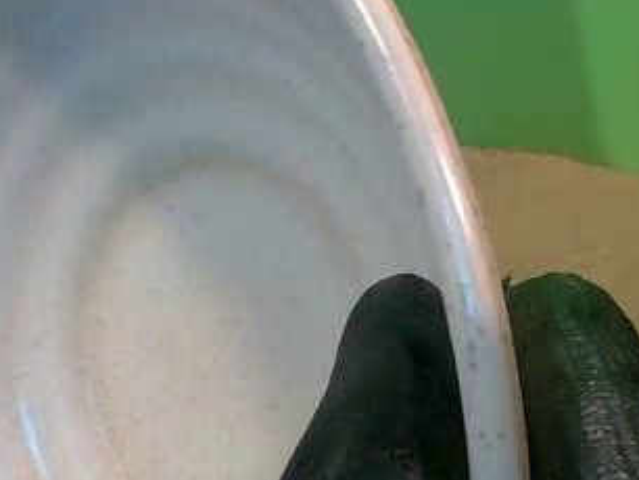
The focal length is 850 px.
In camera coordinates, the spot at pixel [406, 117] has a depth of 68 mm.
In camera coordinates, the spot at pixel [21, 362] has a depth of 159 mm.
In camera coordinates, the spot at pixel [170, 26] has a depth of 126 mm.
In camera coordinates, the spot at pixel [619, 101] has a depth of 402 mm.
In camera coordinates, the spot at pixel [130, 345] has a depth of 149 mm.
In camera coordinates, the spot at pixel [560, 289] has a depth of 77 mm.
